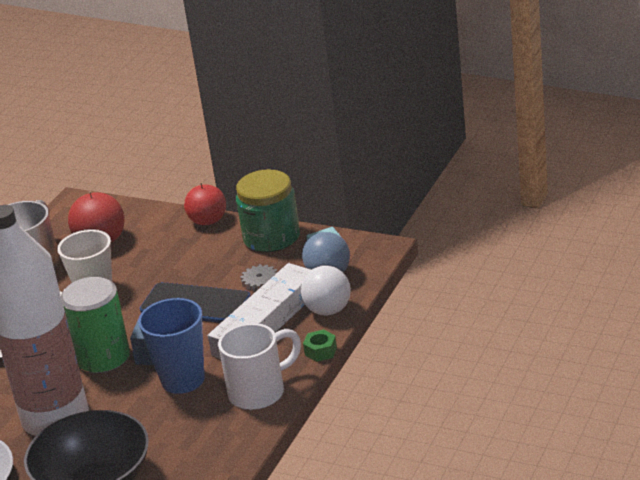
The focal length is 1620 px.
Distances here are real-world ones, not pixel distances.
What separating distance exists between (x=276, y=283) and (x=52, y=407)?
365 millimetres

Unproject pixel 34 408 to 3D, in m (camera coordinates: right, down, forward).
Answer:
(-0.357, 0.211, 2.020)

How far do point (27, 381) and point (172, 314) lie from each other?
21.2 centimetres

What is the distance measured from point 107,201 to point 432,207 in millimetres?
1604

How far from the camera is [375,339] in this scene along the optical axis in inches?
136.07

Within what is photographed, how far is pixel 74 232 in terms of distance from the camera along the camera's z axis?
2374 mm

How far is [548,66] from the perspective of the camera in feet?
14.019

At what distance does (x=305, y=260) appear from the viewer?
7.348 feet

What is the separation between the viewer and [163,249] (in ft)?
7.805

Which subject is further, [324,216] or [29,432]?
[324,216]

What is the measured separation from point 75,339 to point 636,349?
1.552 metres

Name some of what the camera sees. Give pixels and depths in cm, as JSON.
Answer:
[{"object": "ball", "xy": [326, 251], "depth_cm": 222.2}, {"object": "nut", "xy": [320, 345], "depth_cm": 210.4}]

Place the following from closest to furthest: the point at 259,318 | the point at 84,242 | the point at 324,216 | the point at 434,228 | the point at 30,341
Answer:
1. the point at 30,341
2. the point at 259,318
3. the point at 84,242
4. the point at 324,216
5. the point at 434,228

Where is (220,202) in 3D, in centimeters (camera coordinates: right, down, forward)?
(-14.7, -5.6, 239.6)

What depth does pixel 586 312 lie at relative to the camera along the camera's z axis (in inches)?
135.81

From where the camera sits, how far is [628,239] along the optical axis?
3660mm

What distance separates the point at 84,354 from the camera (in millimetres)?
2125

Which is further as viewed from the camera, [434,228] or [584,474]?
[434,228]
